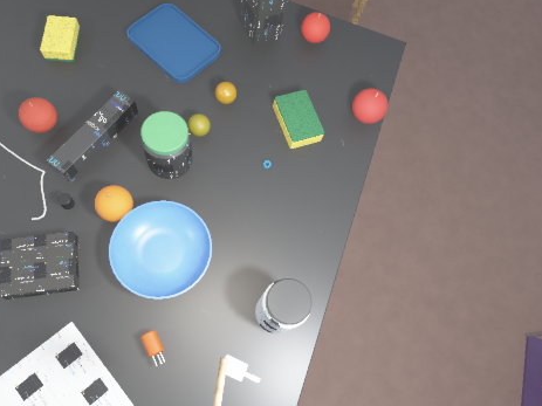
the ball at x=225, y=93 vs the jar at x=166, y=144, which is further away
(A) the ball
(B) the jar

A

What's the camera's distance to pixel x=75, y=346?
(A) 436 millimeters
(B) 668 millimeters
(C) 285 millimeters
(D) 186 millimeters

B

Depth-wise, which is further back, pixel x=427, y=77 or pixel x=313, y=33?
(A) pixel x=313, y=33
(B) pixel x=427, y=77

B

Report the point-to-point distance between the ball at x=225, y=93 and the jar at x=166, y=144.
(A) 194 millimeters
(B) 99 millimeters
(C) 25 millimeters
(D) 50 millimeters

A

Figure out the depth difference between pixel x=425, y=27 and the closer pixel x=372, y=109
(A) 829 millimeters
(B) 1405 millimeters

B

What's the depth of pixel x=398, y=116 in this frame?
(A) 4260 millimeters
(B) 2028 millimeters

B

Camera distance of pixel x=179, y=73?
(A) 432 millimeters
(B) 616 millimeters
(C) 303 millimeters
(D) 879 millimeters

D

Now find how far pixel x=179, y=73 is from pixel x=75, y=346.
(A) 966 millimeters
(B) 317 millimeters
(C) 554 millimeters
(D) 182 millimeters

C

